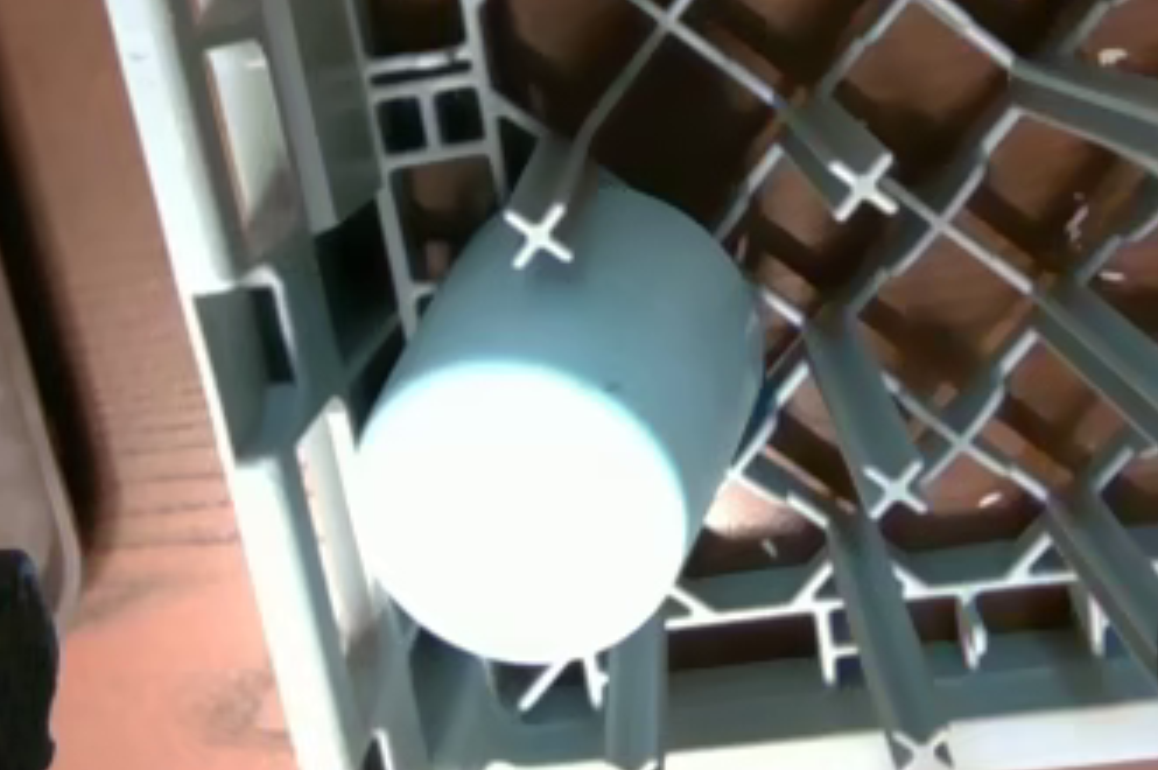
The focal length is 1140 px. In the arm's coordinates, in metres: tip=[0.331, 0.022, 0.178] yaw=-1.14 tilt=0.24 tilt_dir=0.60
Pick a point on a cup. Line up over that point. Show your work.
Cup: at (554, 428)
Spot straight below the gripper: (613, 327)
Error right in the picture ≈ -0.009 m
Error up in the picture ≈ -0.012 m
Picture right, in the arm's axes = (cos(yaw), sin(yaw)) = (cos(-1.14), sin(-1.14)) = (0.418, -0.909)
Picture up, in the arm's axes = (-sin(yaw), cos(yaw)) = (0.909, 0.418)
Move = error right × picture right + error up × picture up = -0.009 × (0.418, -0.909) + (-0.012) × (0.909, 0.418) = (-0.015, 0.003) m
Target = tip + move = (0.331, 0.022) + (-0.015, 0.003) = (0.316, 0.025) m
Distance to move = √((-0.015)² + 0.003²) = 0.015 m
Lined up before moving (within 0.02 m)? 0.015 < 0.02, so yes
